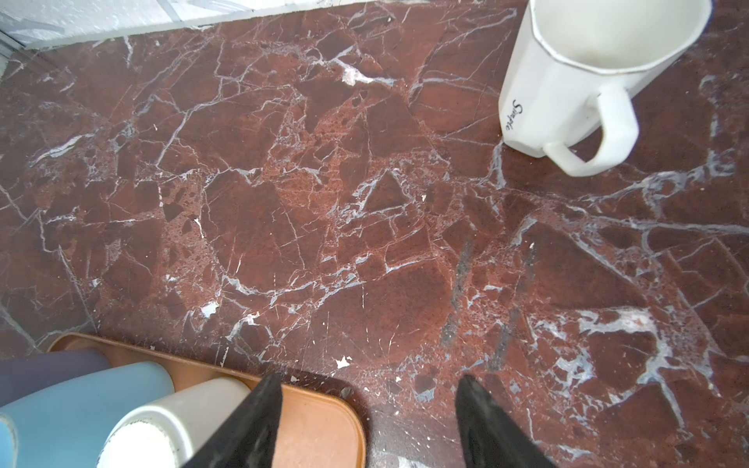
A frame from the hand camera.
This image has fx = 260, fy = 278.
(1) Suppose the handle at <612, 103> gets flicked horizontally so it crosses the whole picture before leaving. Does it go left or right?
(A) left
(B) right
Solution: (A)
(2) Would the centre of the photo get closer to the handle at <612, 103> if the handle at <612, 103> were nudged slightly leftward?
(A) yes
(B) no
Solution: (A)
